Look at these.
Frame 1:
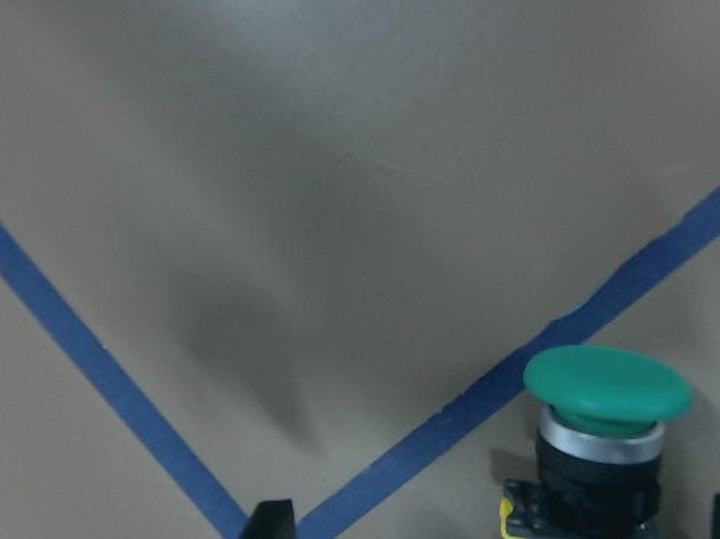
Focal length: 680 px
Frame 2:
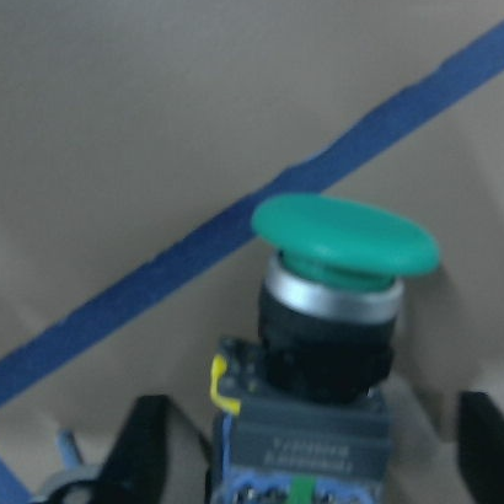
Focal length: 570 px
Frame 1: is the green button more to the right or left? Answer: Right.
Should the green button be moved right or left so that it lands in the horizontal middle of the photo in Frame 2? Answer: Left.
